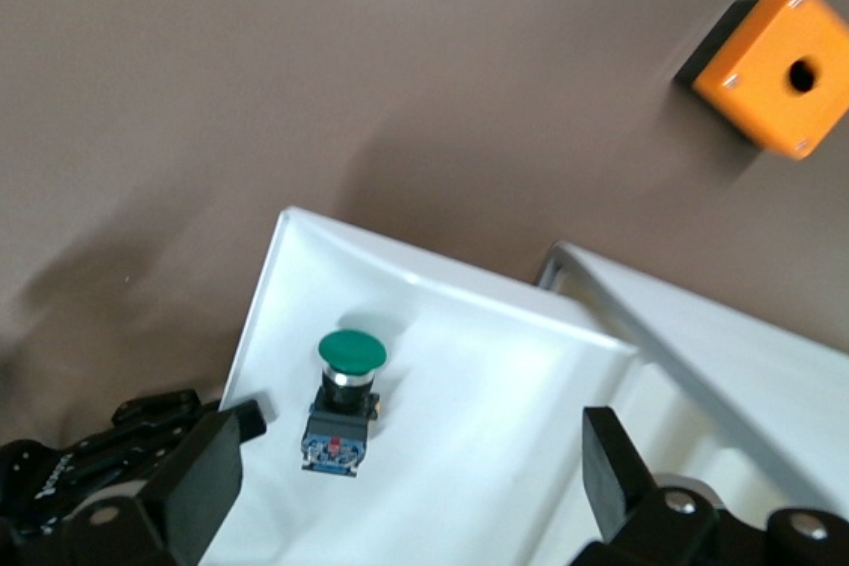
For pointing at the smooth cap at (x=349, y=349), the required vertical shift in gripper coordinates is down.
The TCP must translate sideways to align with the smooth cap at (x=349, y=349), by 0.040 meters to the left.
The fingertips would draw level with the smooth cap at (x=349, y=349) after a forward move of 0.143 meters.
